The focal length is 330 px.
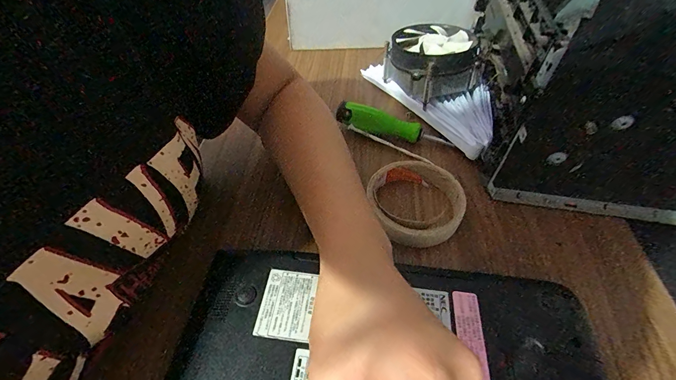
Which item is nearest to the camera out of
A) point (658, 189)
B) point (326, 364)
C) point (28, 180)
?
point (326, 364)

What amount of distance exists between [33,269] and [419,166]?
28.9cm

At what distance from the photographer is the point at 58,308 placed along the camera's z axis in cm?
15.7

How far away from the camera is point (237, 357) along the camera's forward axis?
7.83 inches

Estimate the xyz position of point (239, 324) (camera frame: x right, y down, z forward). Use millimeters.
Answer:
(-63, 87, 210)

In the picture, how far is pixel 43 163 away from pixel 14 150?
1.9 centimetres

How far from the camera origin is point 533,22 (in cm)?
29.3

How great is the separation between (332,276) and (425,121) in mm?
280

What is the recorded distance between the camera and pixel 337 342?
136 millimetres

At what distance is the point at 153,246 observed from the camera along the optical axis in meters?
0.196

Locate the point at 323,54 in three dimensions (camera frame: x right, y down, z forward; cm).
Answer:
(-2.4, -21.6, 51.9)

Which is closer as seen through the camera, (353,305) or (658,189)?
(353,305)

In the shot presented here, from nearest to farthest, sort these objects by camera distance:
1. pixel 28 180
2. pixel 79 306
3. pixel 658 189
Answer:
pixel 79 306 → pixel 28 180 → pixel 658 189

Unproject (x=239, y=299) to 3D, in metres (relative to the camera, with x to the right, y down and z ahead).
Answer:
(-0.066, 0.073, 0.219)

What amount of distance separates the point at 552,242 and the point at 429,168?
127 mm

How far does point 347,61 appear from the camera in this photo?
1.631ft

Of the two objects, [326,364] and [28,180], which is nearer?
[326,364]

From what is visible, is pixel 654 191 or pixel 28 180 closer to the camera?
pixel 28 180

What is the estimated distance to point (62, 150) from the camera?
26.1cm

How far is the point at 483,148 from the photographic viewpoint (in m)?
0.335

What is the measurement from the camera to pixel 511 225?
30.2cm

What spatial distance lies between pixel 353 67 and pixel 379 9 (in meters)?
0.111
